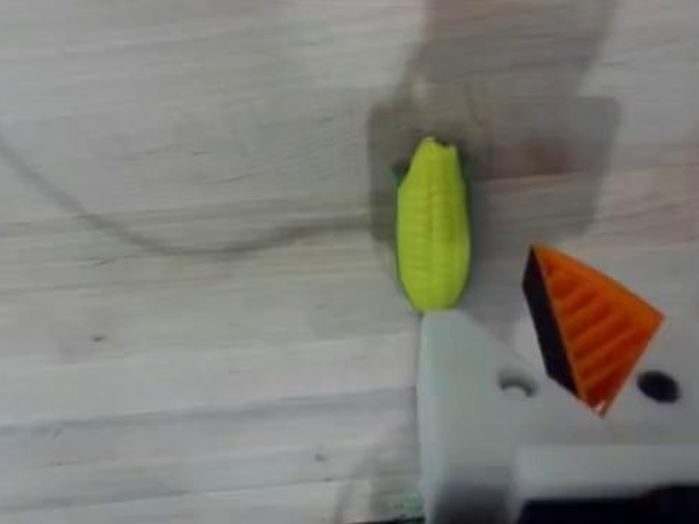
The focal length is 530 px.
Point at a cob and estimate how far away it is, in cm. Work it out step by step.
Pixel: (433, 226)
Edges: (396, 224), (469, 224)
Size in pixels = 469 - 396 = 73 px
Real size ≈ 3.1 cm
Distance = focal length * real size / size in pixels = 530 * 3.1 / 73 = 22.5 cm
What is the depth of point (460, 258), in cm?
22.8
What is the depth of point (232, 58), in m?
0.21
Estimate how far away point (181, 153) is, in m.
0.23
